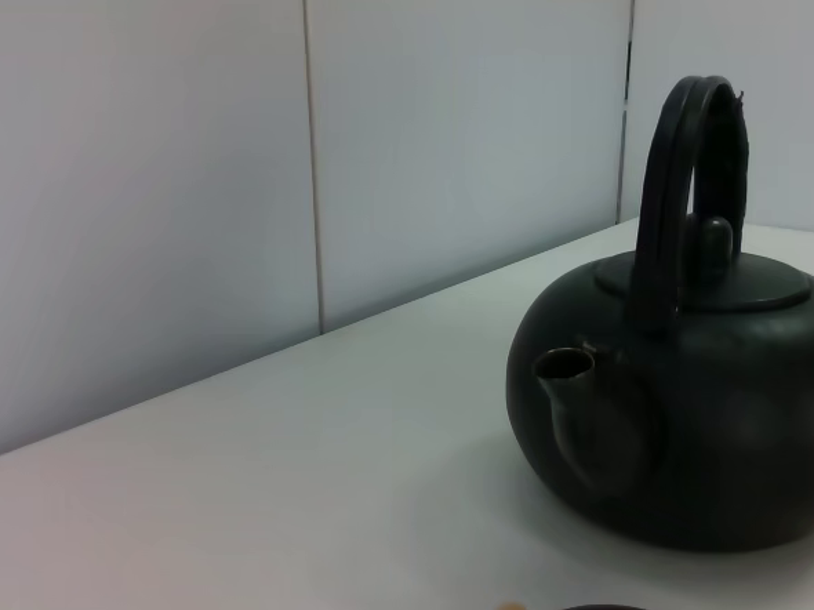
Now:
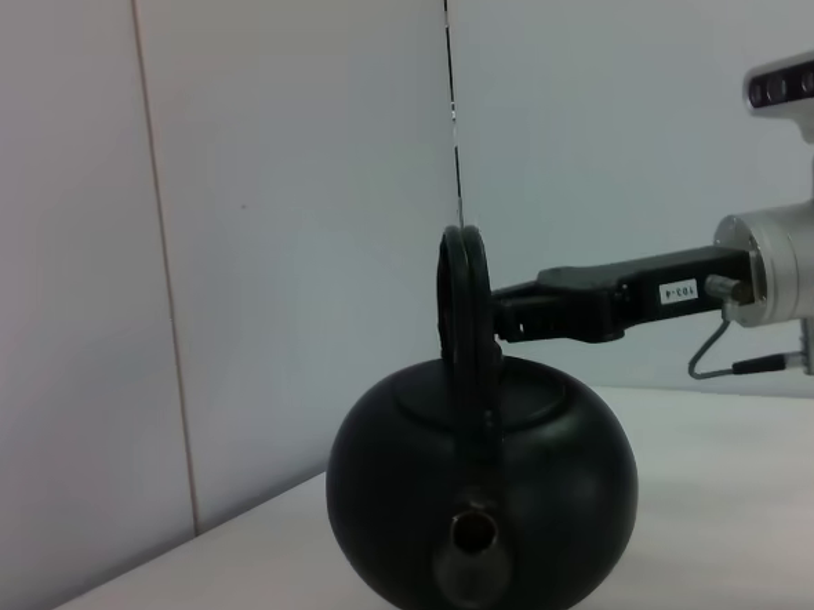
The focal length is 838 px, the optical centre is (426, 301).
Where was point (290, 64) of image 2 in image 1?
out of view
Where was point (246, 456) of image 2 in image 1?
[376, 257]
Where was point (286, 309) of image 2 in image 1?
[430, 99]
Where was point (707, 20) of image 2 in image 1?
out of view
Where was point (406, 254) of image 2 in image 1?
[565, 50]
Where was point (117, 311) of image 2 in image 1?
[251, 75]
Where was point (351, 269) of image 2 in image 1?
[504, 61]
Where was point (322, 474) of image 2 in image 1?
[453, 286]
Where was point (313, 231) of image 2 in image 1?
[468, 8]
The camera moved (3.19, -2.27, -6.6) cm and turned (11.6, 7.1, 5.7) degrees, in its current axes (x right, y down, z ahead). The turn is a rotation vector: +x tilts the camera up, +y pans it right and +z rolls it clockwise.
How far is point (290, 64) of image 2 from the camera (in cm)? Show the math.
In image 1: out of view, so can't triangulate
Depth by eye ≈ 65.4 cm
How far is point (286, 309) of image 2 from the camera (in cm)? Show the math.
In image 1: (430, 99)
Lens distortion: small
With the camera's turn undone = (430, 99) rotated by (-11.6, -7.1, -5.7) degrees = (315, 277)
Parallax in y = 277 − 309 = -32 px
Pixels from centre = 277 − 301 = -24 px
Depth = (focal length × move down − pixels from centre × move ahead) / parallax = (838 × (-2.27) − (-24) × (-6.6)) / (-32) = (-1902.26 − 158.4) / (-32) = -2060.66 / (-32) = 64.4 cm
